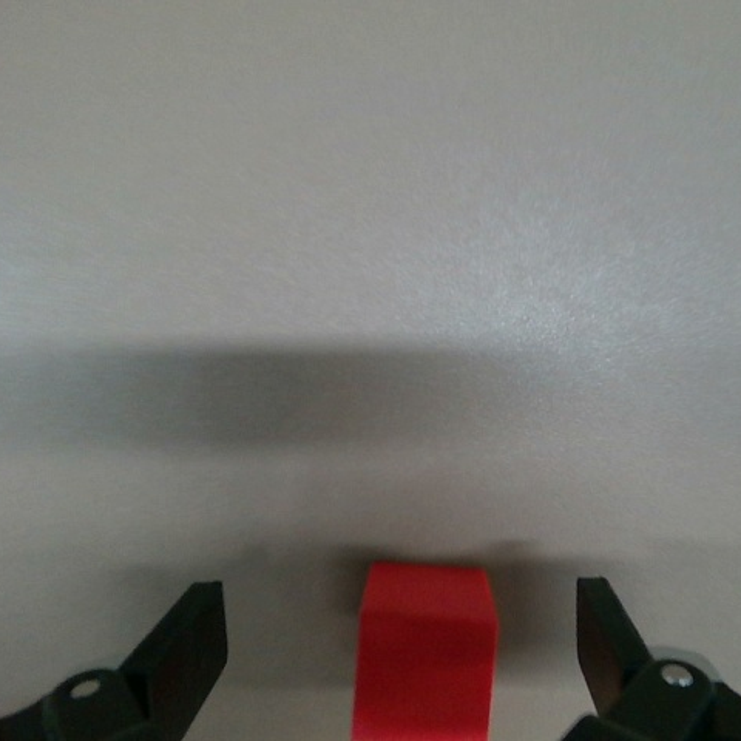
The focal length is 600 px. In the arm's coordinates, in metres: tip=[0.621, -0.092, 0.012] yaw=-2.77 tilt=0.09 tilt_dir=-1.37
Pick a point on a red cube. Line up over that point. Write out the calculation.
Red cube: pixel (425, 647)
Going straight down, the gripper lands at: (401, 590)
Error right in the picture: about 0.006 m
Error up in the picture: about -0.007 m
Picture right, in the arm's axes = (cos(yaw), sin(yaw)) = (cos(-2.77), sin(-2.77)) = (-0.932, -0.363)
Picture up, in the arm's axes = (-sin(yaw), cos(yaw)) = (0.363, -0.932)
Move = error right * picture right + error up * picture up = 0.006 * (-0.932, -0.363) + (-0.007) * (0.363, -0.932) = (-0.008, 0.004) m
Goal = tip + move = (0.621, -0.092) + (-0.008, 0.004) = (0.613, -0.088) m
Length of the move = sqrt((-0.008)^2 + 0.004^2) = 0.009 m
Lined up to begin with (within 0.02 m)? 0.009 < 0.02, so yes
